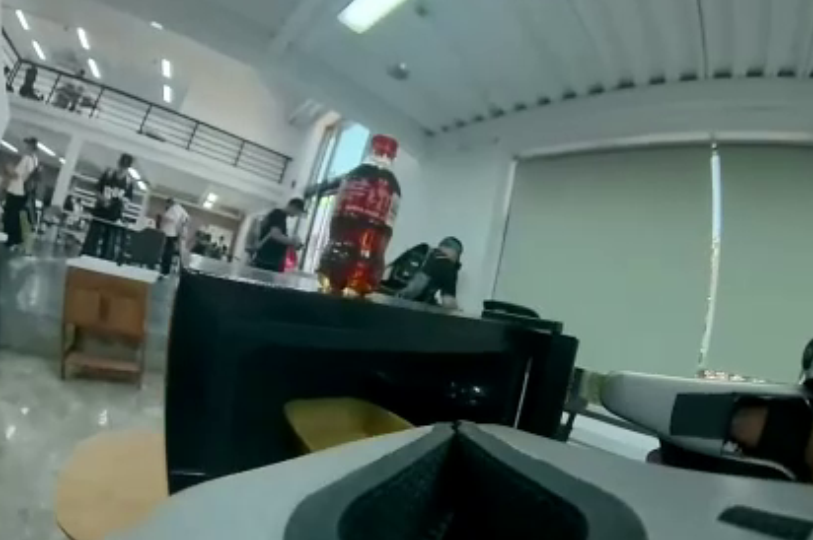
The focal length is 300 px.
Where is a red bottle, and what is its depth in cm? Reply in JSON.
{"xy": [368, 200], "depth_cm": 25.6}
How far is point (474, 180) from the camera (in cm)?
279.1
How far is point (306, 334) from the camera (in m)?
0.168
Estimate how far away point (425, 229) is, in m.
3.085
